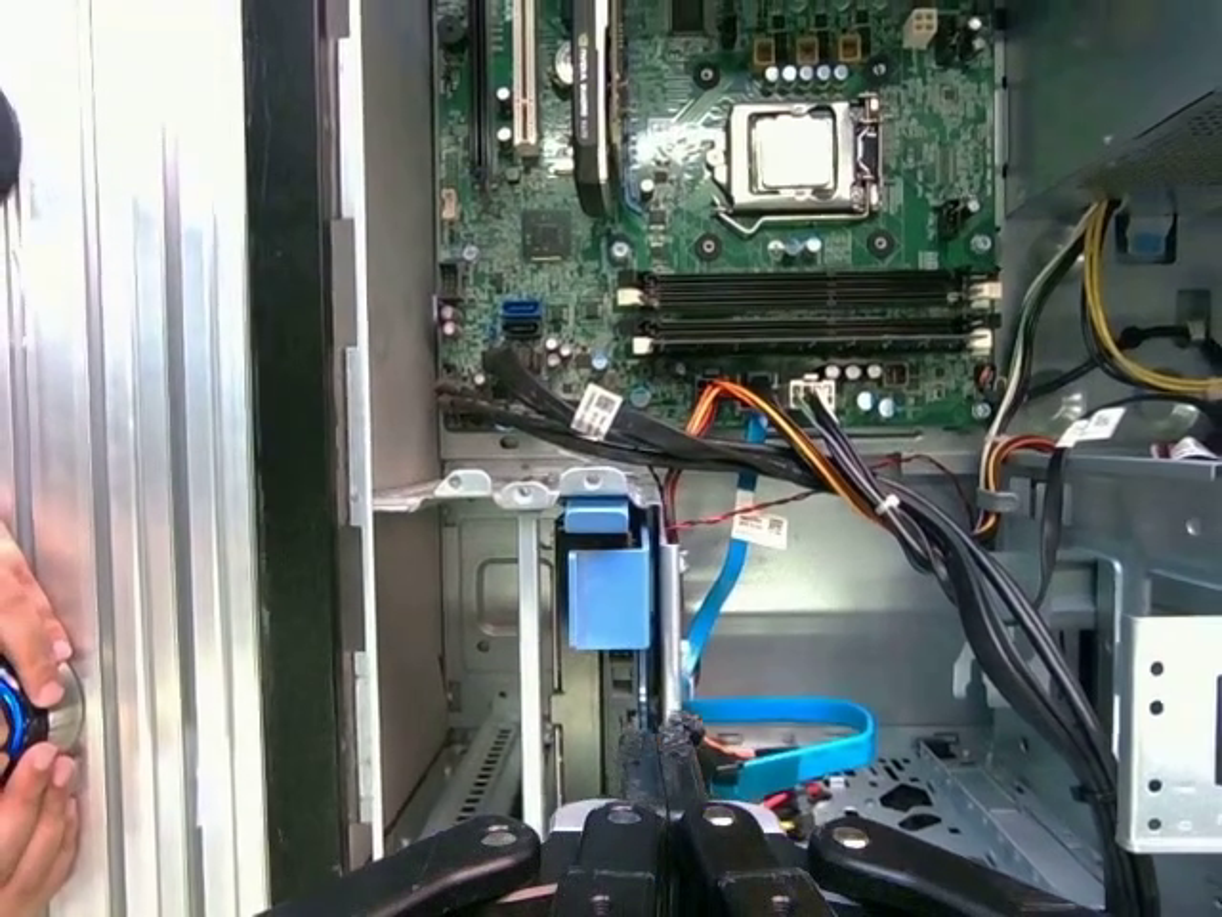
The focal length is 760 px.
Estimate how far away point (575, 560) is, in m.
0.20
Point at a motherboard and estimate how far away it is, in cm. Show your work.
Location: (694, 191)
Opposite edges: (440, 215), (995, 215)
Span in the image = 995 - 440 = 555 px
Physical span ≈ 24.3 cm
Depth = focal length × physical span / span in the image = 760 × 24.3 / 555 = 33.3 cm
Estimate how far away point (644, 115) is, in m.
0.33
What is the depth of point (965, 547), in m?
0.26
